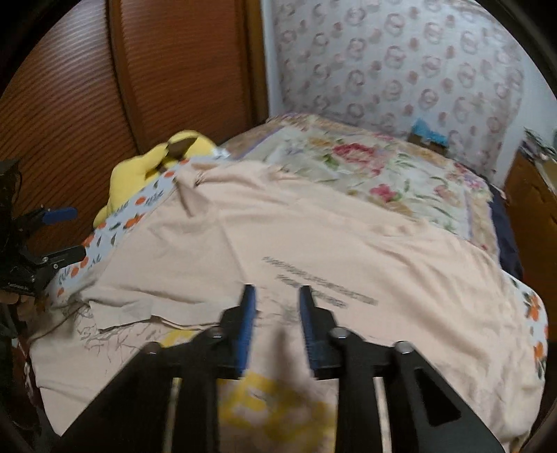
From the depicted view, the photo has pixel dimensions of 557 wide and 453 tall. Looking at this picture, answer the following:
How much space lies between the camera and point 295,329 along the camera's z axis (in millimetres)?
149

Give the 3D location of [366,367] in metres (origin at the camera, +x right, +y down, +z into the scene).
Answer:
(0.028, 0.041, 0.056)

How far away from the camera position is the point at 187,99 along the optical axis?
733 mm

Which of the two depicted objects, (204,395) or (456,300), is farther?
(456,300)

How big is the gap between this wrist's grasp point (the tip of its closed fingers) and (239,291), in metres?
0.056

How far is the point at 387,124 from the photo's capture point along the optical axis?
143.5 centimetres

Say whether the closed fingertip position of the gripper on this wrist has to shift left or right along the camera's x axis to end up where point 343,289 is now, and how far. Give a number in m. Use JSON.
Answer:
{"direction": "right", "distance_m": 0.051}

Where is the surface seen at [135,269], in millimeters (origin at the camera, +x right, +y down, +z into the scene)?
(-152, 34, 190)

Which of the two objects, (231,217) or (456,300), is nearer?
(456,300)

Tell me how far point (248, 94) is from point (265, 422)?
131.6cm

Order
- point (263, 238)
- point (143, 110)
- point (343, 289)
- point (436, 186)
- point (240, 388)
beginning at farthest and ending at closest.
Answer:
point (436, 186), point (143, 110), point (263, 238), point (343, 289), point (240, 388)

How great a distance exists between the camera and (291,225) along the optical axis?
0.717 ft

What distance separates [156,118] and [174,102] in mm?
109

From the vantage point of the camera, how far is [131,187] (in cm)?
43.4

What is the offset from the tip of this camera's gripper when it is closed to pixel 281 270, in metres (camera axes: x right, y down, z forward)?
(0.000, -0.008, 0.055)

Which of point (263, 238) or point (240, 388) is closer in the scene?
point (240, 388)

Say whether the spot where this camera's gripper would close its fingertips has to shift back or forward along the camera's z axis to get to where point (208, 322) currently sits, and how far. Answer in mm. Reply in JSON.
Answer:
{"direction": "forward", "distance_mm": 25}

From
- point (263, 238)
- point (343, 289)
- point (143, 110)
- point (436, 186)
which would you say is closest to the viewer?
point (343, 289)

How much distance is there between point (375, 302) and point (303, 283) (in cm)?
6.2

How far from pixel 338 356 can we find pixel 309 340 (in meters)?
0.015

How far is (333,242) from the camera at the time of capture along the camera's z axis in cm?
20.0

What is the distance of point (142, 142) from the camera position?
25.46 inches

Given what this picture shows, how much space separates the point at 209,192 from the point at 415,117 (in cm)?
174.6

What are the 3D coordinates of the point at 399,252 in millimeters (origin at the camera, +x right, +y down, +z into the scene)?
(114, 14, 184)

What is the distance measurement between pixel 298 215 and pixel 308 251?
0.049 meters

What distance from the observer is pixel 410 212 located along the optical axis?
1.978ft

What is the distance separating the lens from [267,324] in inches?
5.99
